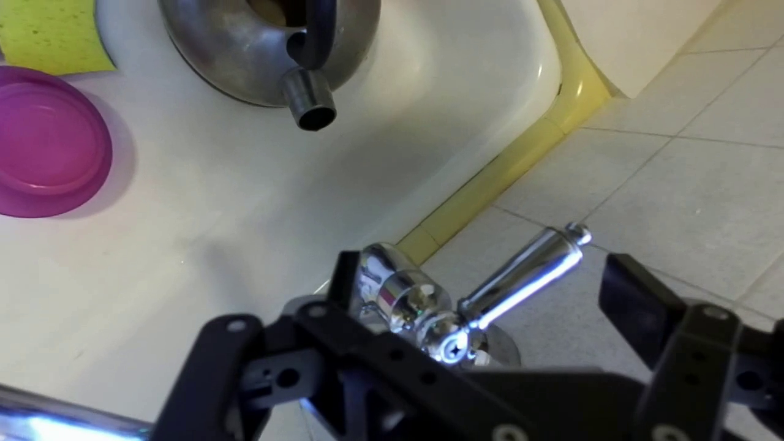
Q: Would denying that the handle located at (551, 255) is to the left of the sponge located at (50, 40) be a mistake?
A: no
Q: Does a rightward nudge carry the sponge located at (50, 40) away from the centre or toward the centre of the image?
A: toward the centre
